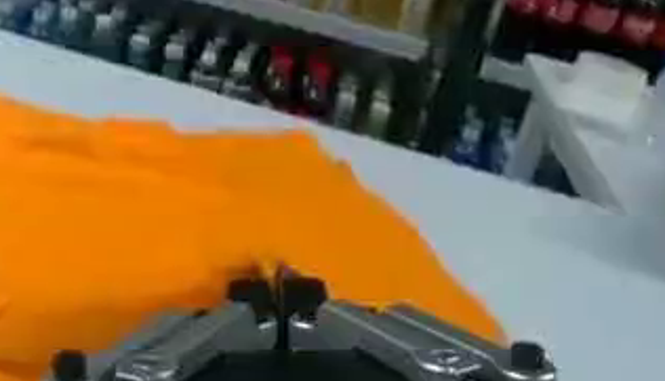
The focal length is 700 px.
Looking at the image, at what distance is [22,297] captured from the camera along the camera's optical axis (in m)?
0.332

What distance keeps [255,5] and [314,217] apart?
891mm

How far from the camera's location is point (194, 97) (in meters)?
0.621

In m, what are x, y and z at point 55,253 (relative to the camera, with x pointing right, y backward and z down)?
(-0.152, -0.371, 0.035)

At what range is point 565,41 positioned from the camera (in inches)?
53.03

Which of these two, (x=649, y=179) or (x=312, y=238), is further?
(x=649, y=179)

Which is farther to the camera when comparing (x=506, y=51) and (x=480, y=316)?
(x=506, y=51)

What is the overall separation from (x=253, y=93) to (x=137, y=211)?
3.203 feet

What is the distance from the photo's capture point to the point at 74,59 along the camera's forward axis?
0.622 metres

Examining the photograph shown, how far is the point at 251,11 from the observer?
1304 millimetres

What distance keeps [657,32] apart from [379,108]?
52.0cm

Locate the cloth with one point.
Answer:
[272, 259]

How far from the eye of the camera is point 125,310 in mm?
348

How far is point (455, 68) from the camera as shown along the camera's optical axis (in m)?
1.238

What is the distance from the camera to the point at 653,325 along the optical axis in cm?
49.4

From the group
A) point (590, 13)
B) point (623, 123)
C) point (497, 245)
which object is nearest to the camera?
point (497, 245)

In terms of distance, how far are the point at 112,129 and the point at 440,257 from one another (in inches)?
9.94

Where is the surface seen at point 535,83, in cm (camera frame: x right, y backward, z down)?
(29.6, -105.6, -16.0)
